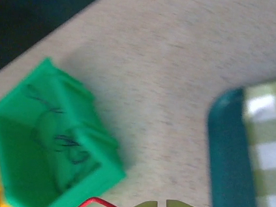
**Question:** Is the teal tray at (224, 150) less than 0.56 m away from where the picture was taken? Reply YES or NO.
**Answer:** YES

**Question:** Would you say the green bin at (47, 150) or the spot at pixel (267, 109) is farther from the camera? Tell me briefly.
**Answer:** The green bin at (47, 150), I'd say.

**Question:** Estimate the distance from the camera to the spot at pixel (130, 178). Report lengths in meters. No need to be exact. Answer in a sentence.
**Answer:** It's roughly 0.31 m from the lens.

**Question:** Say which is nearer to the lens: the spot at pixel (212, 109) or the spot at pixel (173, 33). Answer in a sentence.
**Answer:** The spot at pixel (212, 109) is nearer.

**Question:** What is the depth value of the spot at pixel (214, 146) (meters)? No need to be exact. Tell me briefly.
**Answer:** 0.26 m or so.

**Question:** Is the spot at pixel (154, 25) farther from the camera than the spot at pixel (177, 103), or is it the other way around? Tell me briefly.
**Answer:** the spot at pixel (154, 25)

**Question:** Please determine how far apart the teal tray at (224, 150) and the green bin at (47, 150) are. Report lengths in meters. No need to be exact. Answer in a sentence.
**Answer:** I'd say 0.26 m.

